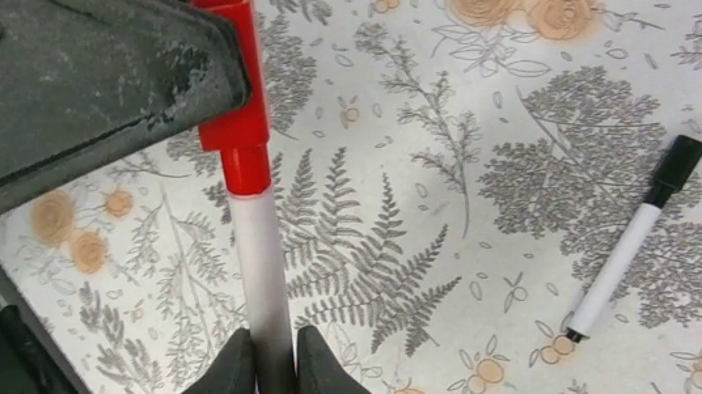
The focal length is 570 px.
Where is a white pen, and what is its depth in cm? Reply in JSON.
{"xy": [688, 149], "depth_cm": 24.9}
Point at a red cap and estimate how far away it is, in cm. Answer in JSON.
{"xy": [233, 134], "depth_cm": 9.7}
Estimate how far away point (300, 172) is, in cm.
32.6
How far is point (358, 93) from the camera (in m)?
0.32
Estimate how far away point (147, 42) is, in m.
0.08
